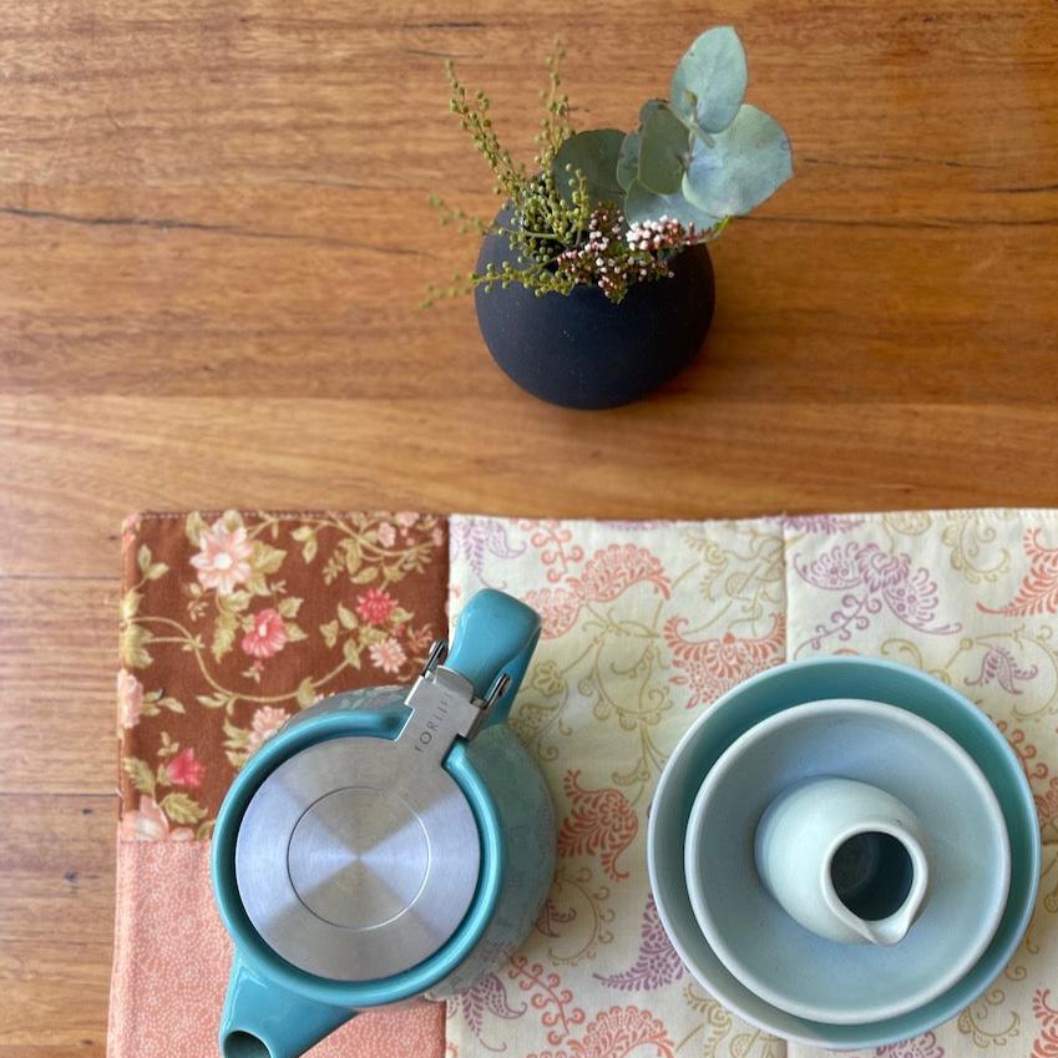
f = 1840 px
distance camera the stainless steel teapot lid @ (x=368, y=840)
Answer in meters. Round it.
0.68 meters.

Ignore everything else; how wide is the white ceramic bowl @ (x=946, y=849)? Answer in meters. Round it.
0.13 meters.

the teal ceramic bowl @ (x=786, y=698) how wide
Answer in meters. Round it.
0.15 meters.

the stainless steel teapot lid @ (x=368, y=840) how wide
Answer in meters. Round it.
0.09 meters.

